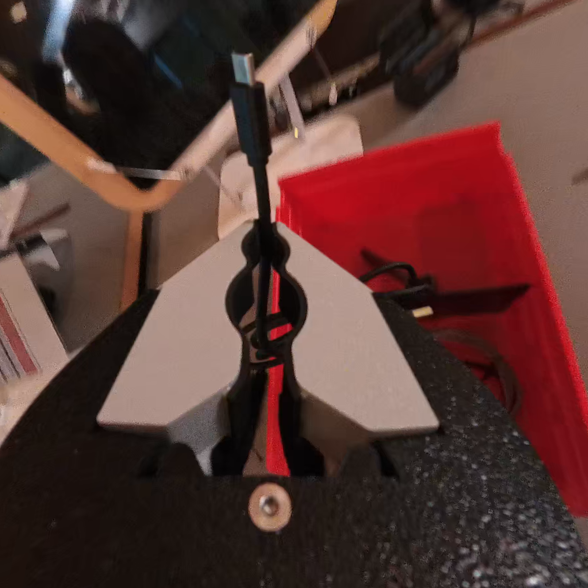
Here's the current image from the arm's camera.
Comparing the surface at [17, 17] with the surface at [530, 137], the object at greater depth is the surface at [530, 137].
By my estimate, the surface at [14, 454] is 5.8 centimetres from the camera.
The camera sees the surface at [68, 390] at a depth of 6.8 centimetres.
Of the surface at [178, 486] and the surface at [135, 258], the more remote from the camera is the surface at [135, 258].
The depth of the surface at [374, 347] is 8.2 centimetres.
